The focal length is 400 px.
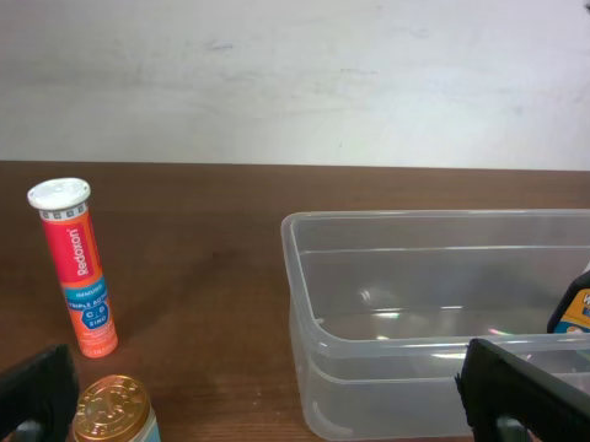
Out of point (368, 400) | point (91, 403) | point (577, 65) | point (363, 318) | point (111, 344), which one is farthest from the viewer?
point (577, 65)

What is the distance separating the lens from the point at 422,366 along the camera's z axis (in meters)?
0.22

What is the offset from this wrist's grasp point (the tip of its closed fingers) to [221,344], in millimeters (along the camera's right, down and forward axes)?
(-52, 65, 220)

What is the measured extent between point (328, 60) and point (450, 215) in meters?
0.34

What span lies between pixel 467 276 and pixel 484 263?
18 millimetres

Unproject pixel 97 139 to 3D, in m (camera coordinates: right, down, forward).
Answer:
(-0.298, -0.123, 0.584)

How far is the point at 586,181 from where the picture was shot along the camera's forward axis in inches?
25.79

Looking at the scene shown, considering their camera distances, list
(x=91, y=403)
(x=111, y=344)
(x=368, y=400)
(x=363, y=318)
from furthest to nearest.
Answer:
1. (x=363, y=318)
2. (x=111, y=344)
3. (x=368, y=400)
4. (x=91, y=403)

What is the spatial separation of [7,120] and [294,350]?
54.6 cm

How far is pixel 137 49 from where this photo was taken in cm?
53.1

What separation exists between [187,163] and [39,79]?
23.2cm

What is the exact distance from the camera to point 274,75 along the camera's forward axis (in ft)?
1.86

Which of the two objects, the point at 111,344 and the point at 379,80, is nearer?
the point at 111,344

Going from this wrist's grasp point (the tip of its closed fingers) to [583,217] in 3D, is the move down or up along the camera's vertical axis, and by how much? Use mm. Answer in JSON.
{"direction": "up", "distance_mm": 36}

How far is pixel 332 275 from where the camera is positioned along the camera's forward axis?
0.33 m

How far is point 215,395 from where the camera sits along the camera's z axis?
27.5cm

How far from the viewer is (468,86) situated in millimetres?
603

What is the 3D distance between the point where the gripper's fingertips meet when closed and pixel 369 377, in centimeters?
14.3

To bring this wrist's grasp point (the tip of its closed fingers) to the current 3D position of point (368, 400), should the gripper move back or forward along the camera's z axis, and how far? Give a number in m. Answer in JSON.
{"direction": "forward", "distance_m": 0.139}

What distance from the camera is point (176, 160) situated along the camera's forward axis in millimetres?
613

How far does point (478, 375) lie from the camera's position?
91mm

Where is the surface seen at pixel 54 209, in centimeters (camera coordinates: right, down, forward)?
(-14.0, -0.7, 22.4)

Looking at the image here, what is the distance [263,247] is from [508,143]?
460 mm

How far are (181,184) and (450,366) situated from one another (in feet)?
1.42

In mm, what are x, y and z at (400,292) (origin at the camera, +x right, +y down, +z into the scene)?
(90, 62, 351)

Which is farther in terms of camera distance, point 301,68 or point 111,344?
point 301,68

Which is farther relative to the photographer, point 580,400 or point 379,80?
point 379,80
